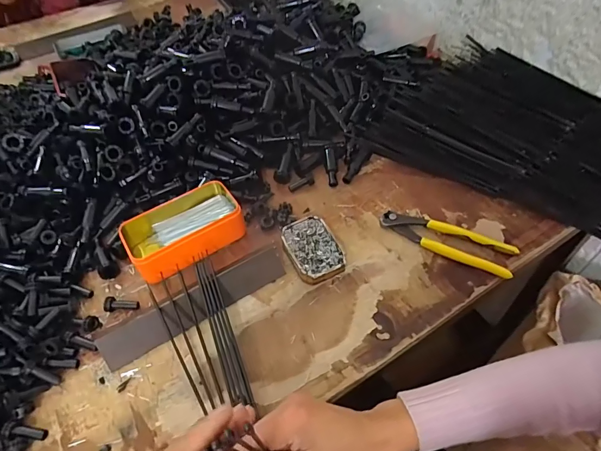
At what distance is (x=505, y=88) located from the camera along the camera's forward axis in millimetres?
597

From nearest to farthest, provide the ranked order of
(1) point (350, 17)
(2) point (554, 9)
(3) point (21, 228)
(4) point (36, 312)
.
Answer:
1. (4) point (36, 312)
2. (3) point (21, 228)
3. (2) point (554, 9)
4. (1) point (350, 17)

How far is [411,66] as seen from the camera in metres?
0.704

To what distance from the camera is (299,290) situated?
469mm

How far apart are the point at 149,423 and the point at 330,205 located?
0.338 meters

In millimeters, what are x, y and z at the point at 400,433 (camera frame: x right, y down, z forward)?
(83, 173, 326)

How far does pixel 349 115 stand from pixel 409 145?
113mm

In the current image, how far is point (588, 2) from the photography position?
514mm

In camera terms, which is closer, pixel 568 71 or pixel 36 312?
pixel 36 312

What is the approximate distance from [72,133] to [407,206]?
48.9 centimetres

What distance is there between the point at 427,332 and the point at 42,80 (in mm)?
783

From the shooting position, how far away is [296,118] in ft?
2.118

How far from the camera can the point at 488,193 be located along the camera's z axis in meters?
0.533

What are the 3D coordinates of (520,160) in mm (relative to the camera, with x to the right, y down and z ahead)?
(299, -89, 531)

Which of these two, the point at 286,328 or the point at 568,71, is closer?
the point at 286,328

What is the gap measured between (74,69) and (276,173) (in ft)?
1.505

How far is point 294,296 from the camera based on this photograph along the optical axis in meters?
0.466

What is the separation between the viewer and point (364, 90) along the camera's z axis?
2.195 ft

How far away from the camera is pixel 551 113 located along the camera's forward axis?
1.835ft

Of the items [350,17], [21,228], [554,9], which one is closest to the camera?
[21,228]

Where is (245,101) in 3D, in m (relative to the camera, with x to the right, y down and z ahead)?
(-0.085, -0.191, 0.602)

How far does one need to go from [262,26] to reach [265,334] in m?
0.498

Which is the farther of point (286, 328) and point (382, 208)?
point (382, 208)
